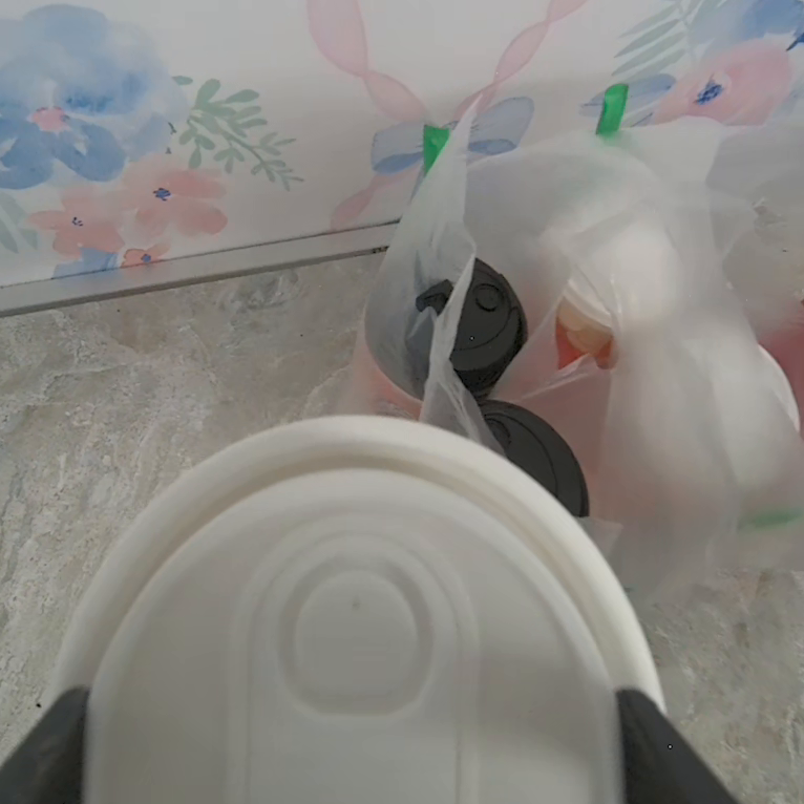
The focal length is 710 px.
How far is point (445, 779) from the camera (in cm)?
9.1
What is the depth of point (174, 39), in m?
0.443
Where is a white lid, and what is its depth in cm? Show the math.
Position in the image: (284, 676)
Edge pixels: (60, 676), (655, 676)
Apparent size = 655 - 60 = 595 px
Physical size ≈ 8.0 cm
Distance = focal length × physical size / apparent size = 710 × 8.0 / 595 = 9.5 cm
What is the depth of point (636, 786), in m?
0.082
